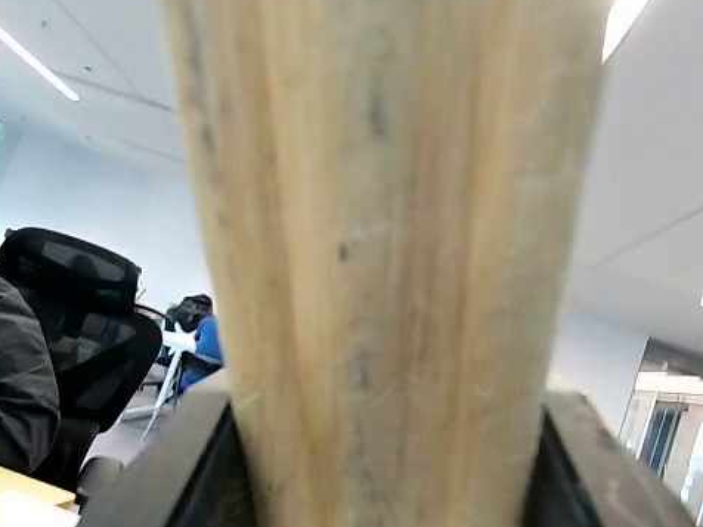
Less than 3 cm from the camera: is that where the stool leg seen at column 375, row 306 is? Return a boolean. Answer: false
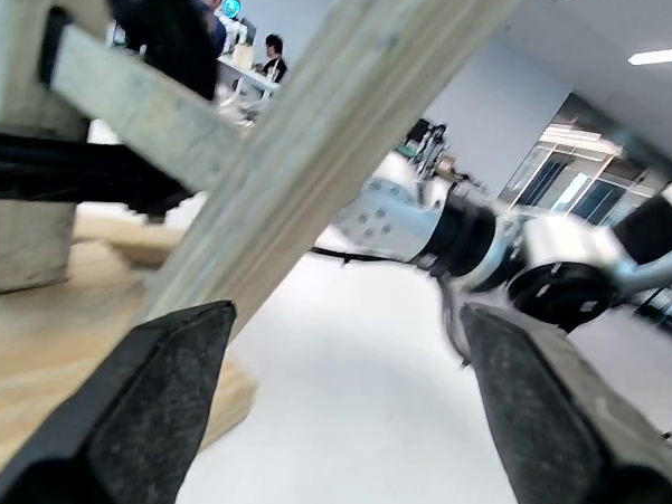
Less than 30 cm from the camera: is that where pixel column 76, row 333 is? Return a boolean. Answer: true
